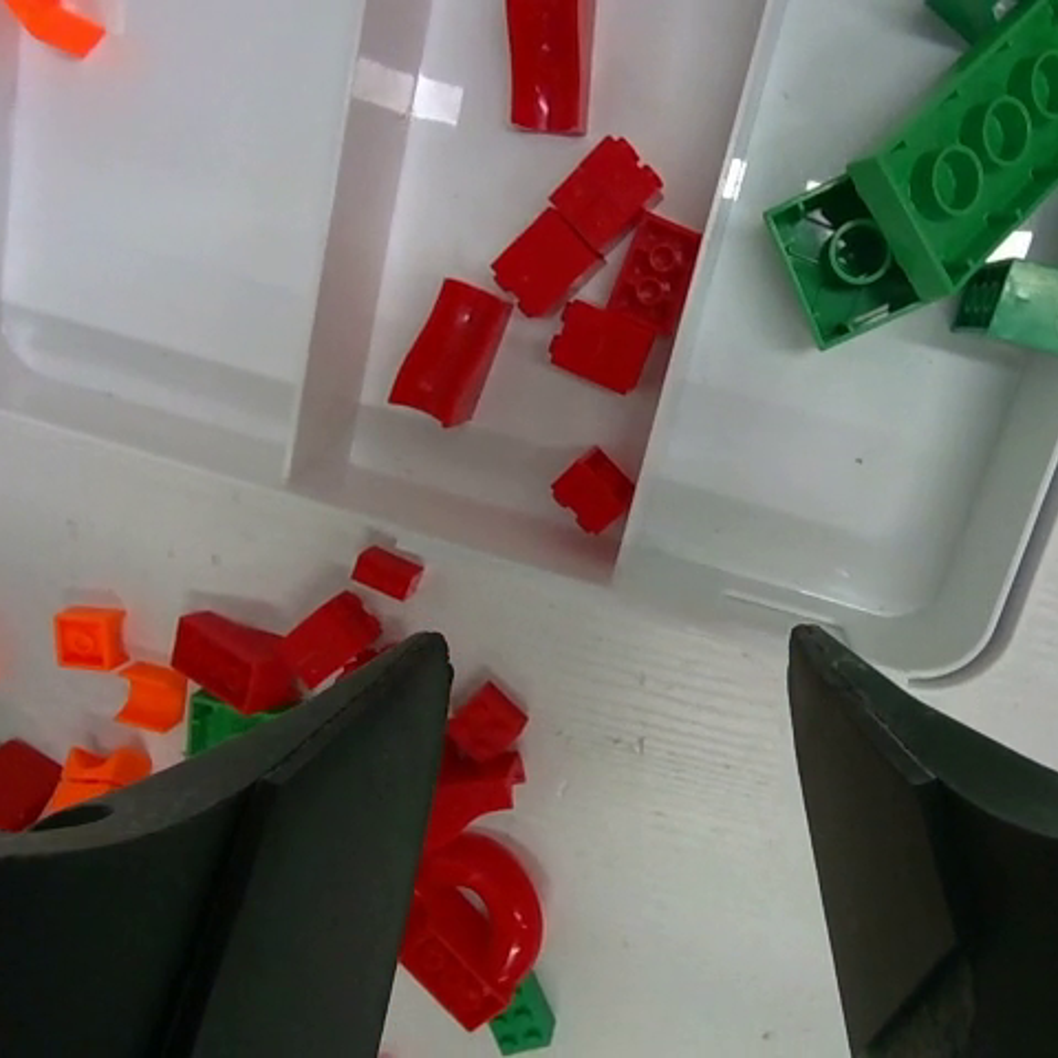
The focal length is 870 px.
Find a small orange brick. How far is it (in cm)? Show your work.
Location: (87, 629)
Opposite edges: (56, 639), (122, 639)
Size in pixels = 122 − 56 = 66 px
Real size ≈ 1.9 cm
Distance from the camera = focal length × real size ÷ size in pixels = 870 × 1.9 ÷ 66 = 25.0 cm
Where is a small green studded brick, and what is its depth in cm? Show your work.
Location: (1023, 303)
Opposite edges: (1019, 344), (1039, 265)
Size in pixels = √((1039 − 1019)² + (344 − 265)²) = 81 px
Real size ≈ 1.6 cm
Distance from the camera = focal length × real size ÷ size in pixels = 870 × 1.6 ÷ 81 = 17.2 cm
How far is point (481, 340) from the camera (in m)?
0.209
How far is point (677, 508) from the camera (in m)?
0.222
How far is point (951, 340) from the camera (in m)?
0.205
